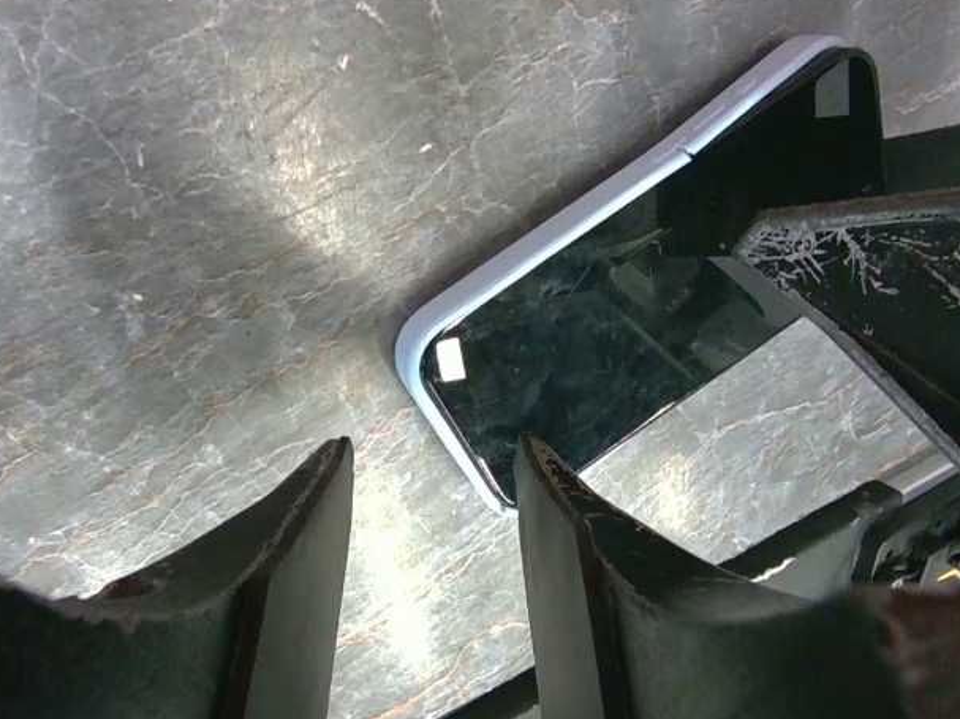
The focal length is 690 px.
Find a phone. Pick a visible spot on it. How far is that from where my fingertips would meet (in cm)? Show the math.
Where the fingertips would meet: pixel (434, 455), depth ≈ 14.9 cm
Phone: pixel (611, 312), depth ≈ 18.4 cm
Ahead = object depth - fingertip depth = 18.4 - 14.9 = 3.5 cm
Right of the fingertips ≈ 4.7 cm
Down from the fingertips ≈ -3.4 cm
Straight-line distance = √(ahead² + right² + down²) = √(3.5² + 4.7² + (-3.4)²) = 6.8 cm
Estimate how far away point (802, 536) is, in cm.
31.8
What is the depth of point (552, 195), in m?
0.175
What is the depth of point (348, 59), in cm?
13.9
